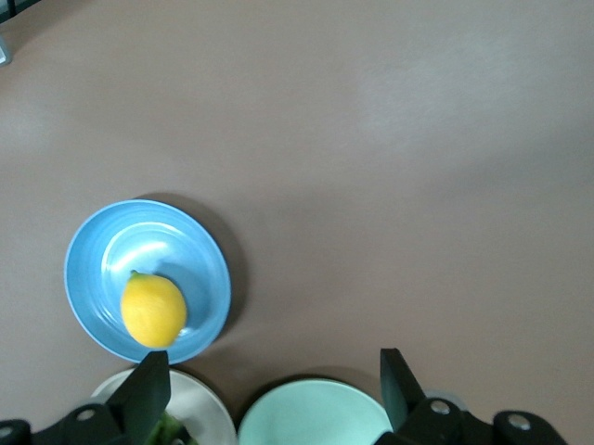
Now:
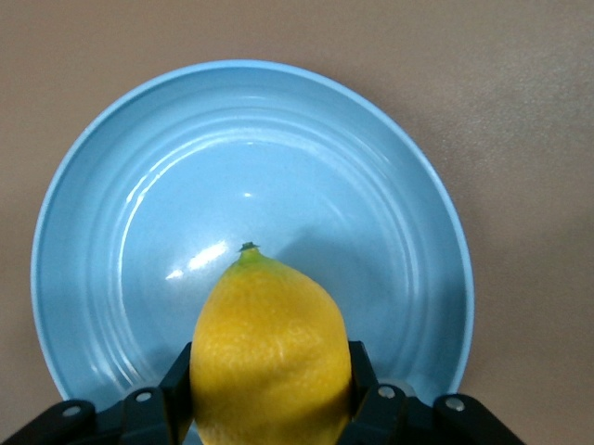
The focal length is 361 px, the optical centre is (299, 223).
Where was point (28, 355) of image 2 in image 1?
[59, 306]
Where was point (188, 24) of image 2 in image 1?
[126, 167]
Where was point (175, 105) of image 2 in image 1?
[122, 208]
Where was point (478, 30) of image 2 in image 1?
[238, 181]
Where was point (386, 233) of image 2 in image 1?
[206, 257]
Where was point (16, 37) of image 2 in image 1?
[45, 164]
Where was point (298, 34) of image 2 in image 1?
[172, 176]
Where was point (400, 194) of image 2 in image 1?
[208, 244]
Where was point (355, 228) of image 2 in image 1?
[195, 254]
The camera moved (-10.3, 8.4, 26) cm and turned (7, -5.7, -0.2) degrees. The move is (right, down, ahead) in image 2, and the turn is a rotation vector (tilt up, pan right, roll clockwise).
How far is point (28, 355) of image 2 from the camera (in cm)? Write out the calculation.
Match in image 1: (59, 306)
Lens distortion: small
With the camera's turn undone = (59, 306) rotated by (-7, 5.7, 0.2) degrees = (100, 347)
Shift in x = 100 - 28 = 72 px
Pixels from centre = 100 - 299 = -199 px
Depth = (focal length * move right - pixels from centre * move ahead) / shift = (361 * (-10.3) - (-199) * 26) / 72 = (-3718.3 - (-5174)) / 72 = 1455.7 / 72 = 20.2 cm
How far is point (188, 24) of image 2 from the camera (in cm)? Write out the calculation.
Match in image 1: (126, 167)
Lens distortion: small
With the camera's turn undone = (126, 167) rotated by (-7, 5.7, 0.2) degrees = (170, 212)
Shift in y = 212 - 24 = 188 px
Pixels from centre = 212 - 223 = -11 px
Depth = (focal length * move down - pixels from centre * move ahead) / shift = (361 * 8.4 - (-11) * 26) / 188 = (3032.4 - (-286)) / 188 = 3318.4 / 188 = 17.7 cm
